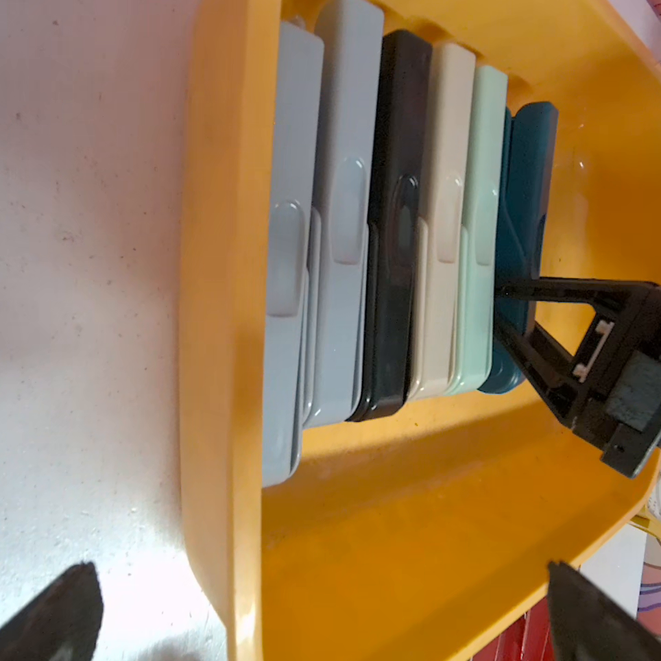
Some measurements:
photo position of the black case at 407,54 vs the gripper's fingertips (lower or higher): higher
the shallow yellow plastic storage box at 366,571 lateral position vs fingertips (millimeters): right 23
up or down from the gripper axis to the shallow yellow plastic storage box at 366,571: down
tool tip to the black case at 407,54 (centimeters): 17
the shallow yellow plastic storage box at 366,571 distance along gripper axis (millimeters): 77
